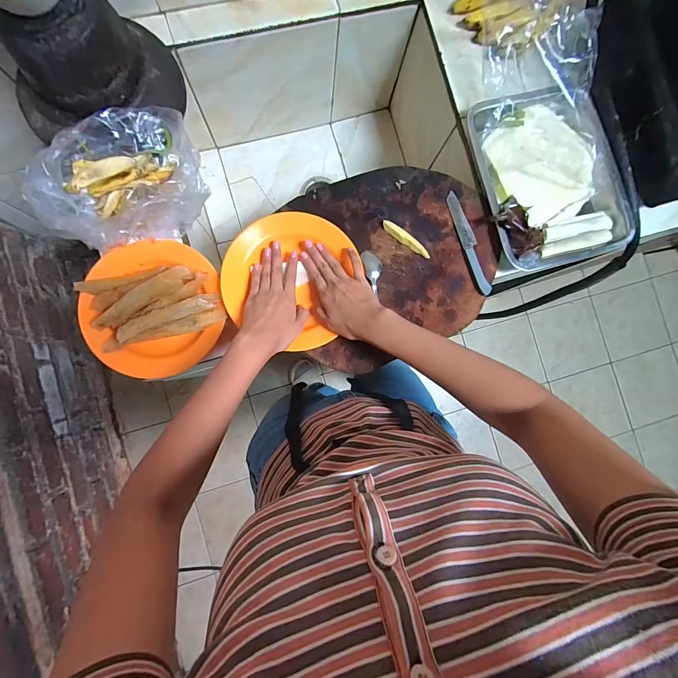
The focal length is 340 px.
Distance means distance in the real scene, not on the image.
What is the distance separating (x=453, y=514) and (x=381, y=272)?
41.0cm

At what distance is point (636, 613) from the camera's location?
0.490 feet

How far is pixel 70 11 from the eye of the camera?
1.355 ft

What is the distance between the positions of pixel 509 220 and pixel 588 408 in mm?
1265

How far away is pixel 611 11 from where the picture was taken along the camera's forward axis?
22.34 inches

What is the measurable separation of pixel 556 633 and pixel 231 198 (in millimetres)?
936

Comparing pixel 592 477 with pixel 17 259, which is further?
pixel 17 259

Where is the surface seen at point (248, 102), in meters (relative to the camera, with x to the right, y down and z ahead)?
(-0.202, -0.526, 0.758)

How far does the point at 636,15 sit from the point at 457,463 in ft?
2.601

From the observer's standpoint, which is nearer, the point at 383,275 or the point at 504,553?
the point at 504,553

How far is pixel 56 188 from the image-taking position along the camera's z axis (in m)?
0.510

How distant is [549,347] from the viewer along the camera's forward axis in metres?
1.434

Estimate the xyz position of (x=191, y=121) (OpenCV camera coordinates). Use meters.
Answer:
(-0.331, -0.486, 0.765)

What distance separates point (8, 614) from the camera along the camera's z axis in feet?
2.435

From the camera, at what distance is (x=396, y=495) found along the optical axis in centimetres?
23.6

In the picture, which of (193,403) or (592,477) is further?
(193,403)

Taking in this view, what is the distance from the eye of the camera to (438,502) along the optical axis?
22.4 cm

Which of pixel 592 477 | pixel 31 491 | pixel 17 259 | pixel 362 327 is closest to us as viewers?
pixel 592 477

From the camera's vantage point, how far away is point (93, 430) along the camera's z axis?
1.112m

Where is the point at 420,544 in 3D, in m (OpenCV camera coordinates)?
(0.048, 0.122, 0.203)

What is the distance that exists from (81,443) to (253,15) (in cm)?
118.2

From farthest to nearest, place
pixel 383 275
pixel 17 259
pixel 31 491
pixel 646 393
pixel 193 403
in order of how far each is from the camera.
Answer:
pixel 646 393
pixel 17 259
pixel 31 491
pixel 383 275
pixel 193 403

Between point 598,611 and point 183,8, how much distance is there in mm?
898
